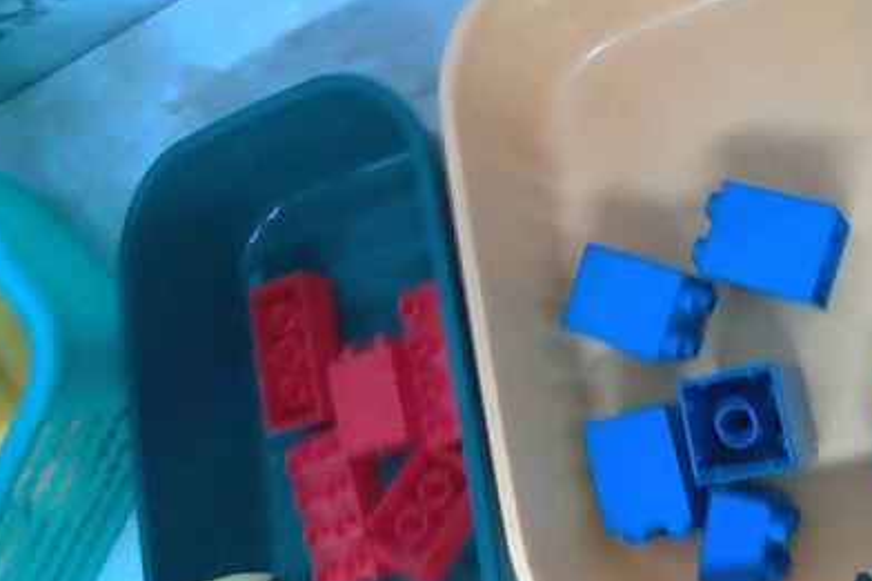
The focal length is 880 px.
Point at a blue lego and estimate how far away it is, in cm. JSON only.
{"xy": [775, 243], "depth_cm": 27.8}
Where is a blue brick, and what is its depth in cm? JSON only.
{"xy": [630, 301], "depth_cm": 29.9}
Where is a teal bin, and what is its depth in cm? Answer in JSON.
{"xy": [52, 501], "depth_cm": 37.3}
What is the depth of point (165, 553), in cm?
35.2
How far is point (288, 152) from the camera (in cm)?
37.6
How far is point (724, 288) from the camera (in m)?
0.318
